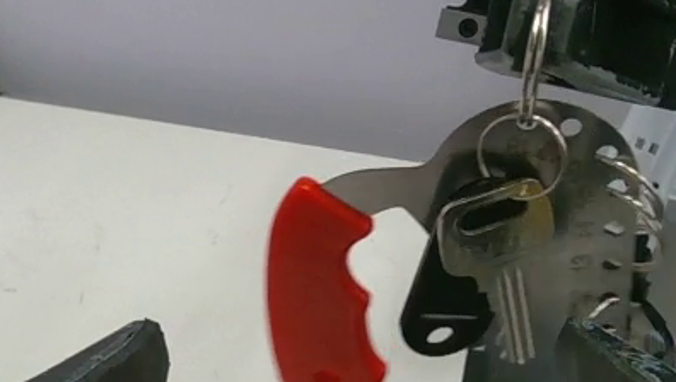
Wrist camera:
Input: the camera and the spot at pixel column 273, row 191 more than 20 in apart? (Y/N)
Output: Y
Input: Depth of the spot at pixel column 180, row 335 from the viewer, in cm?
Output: About 63.3 cm from the camera.
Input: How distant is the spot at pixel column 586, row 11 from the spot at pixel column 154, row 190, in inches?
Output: Roughly 26.9 in in a straight line.
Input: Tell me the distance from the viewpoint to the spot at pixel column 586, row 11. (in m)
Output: Roughly 0.149 m.
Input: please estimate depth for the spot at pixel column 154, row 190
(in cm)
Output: Roughly 78.9 cm from the viewpoint.
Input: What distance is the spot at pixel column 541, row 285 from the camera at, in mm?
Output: The spot at pixel column 541, row 285 sits about 147 mm away.
